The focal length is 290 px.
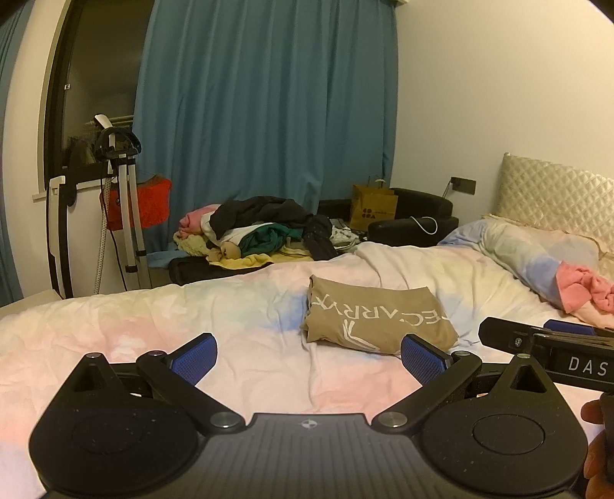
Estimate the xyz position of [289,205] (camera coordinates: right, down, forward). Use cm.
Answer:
(-9.7, -29.5, 138.6)

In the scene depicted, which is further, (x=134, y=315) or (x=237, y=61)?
(x=237, y=61)

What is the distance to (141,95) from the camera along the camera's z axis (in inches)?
42.79

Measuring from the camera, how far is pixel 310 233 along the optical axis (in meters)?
1.421

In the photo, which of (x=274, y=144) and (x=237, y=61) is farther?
(x=274, y=144)

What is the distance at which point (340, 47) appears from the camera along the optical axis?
60.74 inches

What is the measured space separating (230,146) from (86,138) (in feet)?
3.085

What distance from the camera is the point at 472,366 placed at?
81 mm

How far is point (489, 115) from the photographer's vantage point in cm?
128.4

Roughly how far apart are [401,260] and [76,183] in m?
1.703

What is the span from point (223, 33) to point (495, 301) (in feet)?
5.943

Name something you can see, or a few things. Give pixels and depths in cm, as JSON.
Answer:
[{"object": "bed", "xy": [154, 326], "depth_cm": 48.8}]

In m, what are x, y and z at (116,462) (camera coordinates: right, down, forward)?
(-0.039, 0.040, 0.039)

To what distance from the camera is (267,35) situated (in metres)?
1.296

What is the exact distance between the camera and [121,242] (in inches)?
50.60

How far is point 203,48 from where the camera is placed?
1.182 m

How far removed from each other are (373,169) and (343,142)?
35.3cm

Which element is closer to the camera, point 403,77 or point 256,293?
point 256,293
